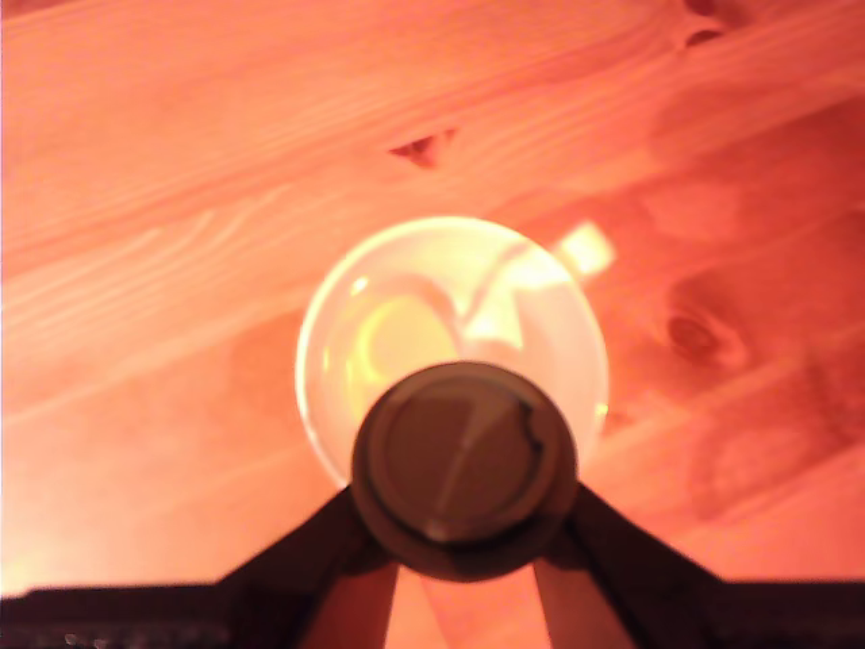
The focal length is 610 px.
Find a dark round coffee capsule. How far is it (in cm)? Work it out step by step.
Location: (465, 468)
Endpoints: (370, 408), (555, 531)
Apparent span = sqrt((555 - 370)**2 + (531 - 408)**2) = 222 px
Actual span ~ 3.5 cm
Distance from the camera = focal length * actual span / apparent span = 610 * 3.5 / 222 = 9.6 cm
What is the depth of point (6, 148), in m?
0.223
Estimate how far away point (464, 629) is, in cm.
22.9
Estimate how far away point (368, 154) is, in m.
0.244
